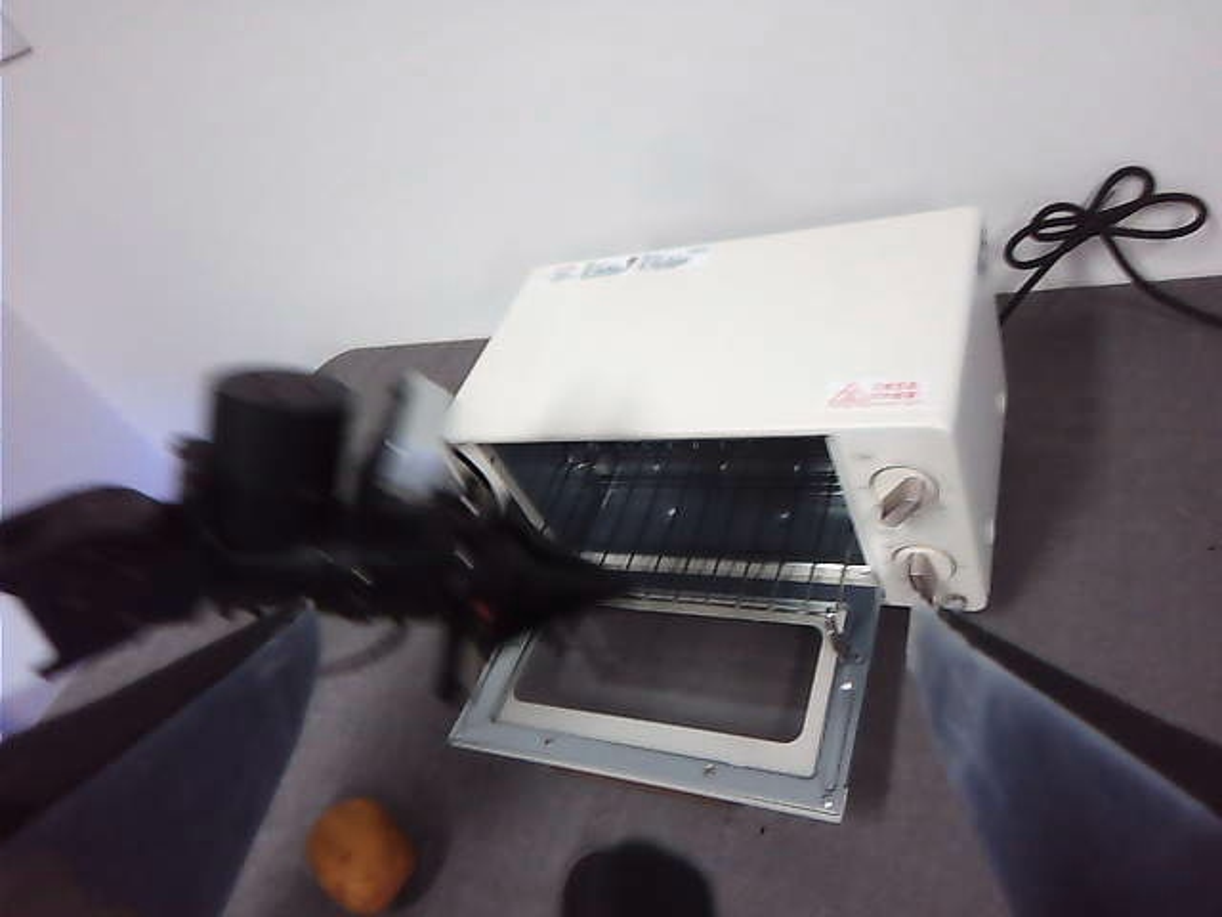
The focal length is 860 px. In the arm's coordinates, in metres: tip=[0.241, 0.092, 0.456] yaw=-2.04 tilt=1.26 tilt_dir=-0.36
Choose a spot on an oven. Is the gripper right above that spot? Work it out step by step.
Oven: at (753, 425)
Where the gripper would land: below the picture
Gap right in the picture: about 0.009 m
Gap up in the picture: about 0.315 m
Picture right, in the arm's axes = (cos(yaw), sin(yaw)) = (cos(-2.04), sin(-2.04)) = (-0.452, -0.892)
Picture up, in the arm's axes = (-sin(yaw), cos(yaw)) = (0.892, -0.452)
Move = gap right * picture right + gap up * picture up = 0.009 * (-0.452, -0.892) + 0.315 * (0.892, -0.452) = (0.277, -0.150) m
Goal = tip + move = (0.241, 0.092) + (0.277, -0.150) = (0.518, -0.058) m
Distance to move = sqrt(0.277^2 + (-0.150)^2) = 0.315 m
Lined up (within 0.02 m)? 0.315 >= 0.02, so no
